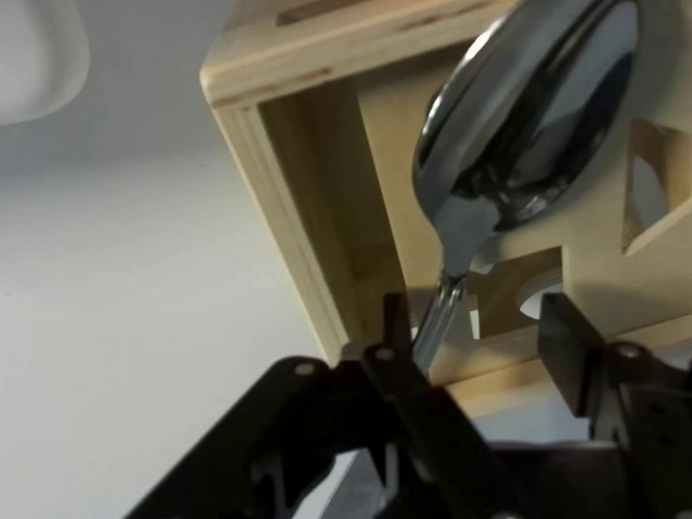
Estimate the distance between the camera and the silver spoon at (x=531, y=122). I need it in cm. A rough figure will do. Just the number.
13
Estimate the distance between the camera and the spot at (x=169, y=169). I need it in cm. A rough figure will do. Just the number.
27
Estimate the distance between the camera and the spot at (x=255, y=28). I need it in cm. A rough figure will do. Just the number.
14
